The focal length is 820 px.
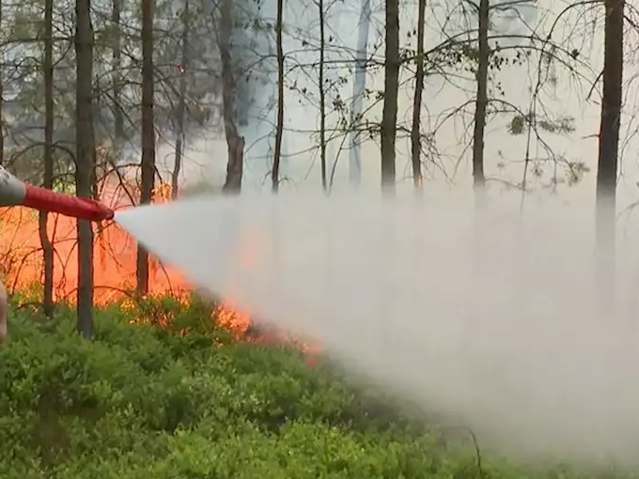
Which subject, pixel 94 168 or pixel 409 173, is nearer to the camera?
pixel 94 168

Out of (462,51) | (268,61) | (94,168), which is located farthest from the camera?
(268,61)

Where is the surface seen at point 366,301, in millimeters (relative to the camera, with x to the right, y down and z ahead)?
(464, 616, 8189)

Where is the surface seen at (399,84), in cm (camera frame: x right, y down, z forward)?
(84, -164, 867)

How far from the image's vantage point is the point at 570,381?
6.83 metres

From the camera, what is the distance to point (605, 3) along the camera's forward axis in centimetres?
624

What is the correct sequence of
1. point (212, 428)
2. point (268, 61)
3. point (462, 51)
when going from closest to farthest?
point (212, 428), point (462, 51), point (268, 61)

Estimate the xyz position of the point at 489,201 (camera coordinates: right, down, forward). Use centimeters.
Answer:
(173, -39, 853)

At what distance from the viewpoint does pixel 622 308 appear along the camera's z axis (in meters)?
7.30

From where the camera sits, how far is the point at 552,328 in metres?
7.32

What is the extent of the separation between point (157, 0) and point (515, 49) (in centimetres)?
400

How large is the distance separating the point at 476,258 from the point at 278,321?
203cm

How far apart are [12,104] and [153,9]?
2.03 meters

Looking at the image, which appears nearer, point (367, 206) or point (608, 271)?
point (608, 271)

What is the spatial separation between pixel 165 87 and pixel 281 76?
1372 millimetres

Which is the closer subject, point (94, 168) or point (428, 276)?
point (94, 168)

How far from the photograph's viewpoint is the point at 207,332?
25.1 ft

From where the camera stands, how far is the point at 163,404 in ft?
18.6

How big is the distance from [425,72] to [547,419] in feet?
12.2

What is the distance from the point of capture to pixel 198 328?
25.3 feet

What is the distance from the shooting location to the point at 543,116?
836 centimetres

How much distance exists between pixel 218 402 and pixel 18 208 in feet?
17.3

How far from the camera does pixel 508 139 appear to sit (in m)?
8.63
